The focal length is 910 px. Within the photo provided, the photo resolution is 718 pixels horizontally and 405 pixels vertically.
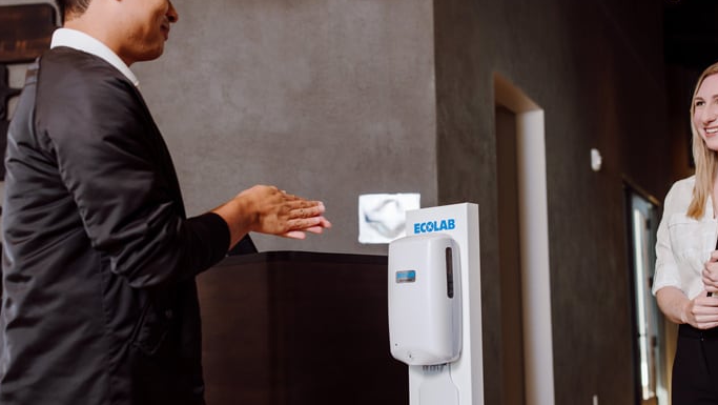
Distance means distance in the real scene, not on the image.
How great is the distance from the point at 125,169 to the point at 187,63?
255cm

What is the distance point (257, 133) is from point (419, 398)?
1598mm

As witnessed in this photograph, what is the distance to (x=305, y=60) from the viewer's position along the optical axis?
3648mm

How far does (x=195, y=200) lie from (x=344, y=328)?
4.42 feet

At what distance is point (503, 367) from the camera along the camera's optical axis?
15.1 ft

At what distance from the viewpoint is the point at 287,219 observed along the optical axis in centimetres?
157

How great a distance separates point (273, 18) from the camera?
3.69m

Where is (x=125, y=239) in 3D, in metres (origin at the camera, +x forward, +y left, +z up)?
(1.27, 0.33, -0.05)

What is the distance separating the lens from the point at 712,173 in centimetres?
198

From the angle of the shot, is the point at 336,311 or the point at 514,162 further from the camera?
the point at 514,162

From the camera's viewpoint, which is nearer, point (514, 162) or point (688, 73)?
point (514, 162)

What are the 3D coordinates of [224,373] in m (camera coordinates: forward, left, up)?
(2.51, 0.37, -0.47)

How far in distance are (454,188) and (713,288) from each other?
192 centimetres

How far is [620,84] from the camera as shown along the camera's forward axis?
7.43 metres

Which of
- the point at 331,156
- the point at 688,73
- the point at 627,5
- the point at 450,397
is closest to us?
the point at 450,397

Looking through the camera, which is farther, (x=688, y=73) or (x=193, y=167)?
(x=688, y=73)

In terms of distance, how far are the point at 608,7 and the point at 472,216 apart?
521 cm

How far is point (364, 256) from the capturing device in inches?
105

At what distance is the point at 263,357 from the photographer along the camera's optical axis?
2433mm

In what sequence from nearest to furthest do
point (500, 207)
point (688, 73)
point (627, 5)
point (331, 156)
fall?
point (331, 156), point (500, 207), point (627, 5), point (688, 73)

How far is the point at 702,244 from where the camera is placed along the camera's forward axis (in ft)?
6.30

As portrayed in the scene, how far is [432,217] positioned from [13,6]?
235 cm

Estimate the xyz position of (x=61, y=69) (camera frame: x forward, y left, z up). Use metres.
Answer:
(1.35, 0.44, 0.19)
